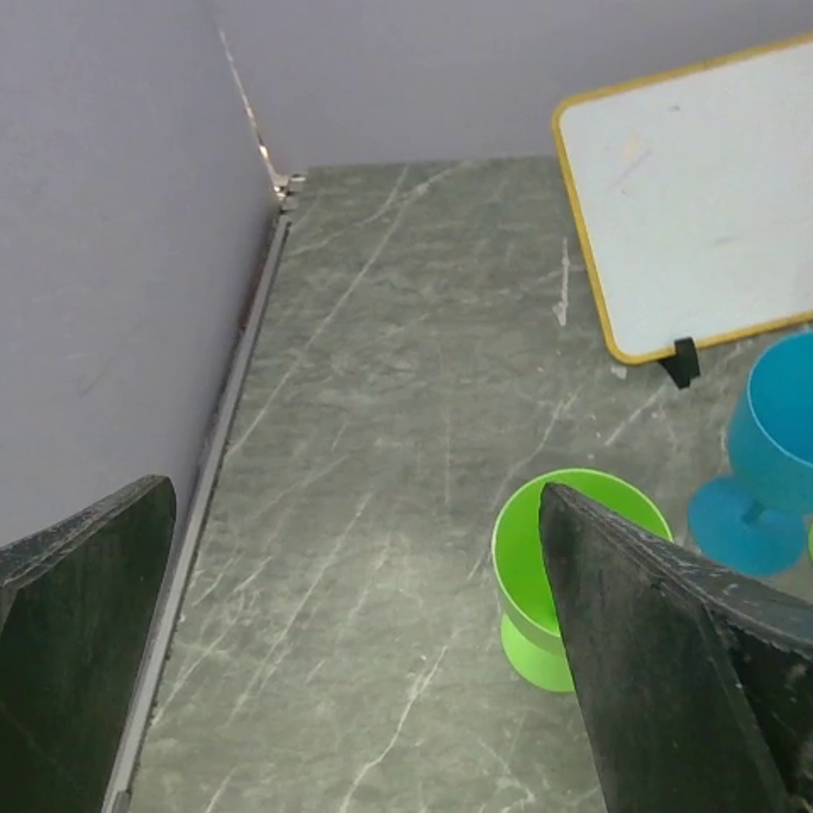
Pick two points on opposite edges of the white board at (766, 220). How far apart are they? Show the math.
Real size ≈ 20.6 cm
Edge pixels: (724, 60), (792, 320)
Apparent size = √((792 - 724)² + (320 - 60)²) = 269 px
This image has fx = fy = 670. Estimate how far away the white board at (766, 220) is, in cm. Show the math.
Distance = focal length × real size / apparent size = 670 × 20.6 / 269 = 51.3 cm
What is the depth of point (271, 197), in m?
0.753
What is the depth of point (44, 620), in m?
0.090
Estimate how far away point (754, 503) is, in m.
0.448
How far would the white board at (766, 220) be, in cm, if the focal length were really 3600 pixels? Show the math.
Distance = focal length × real size / apparent size = 3600 × 20.6 / 269 = 275.7 cm
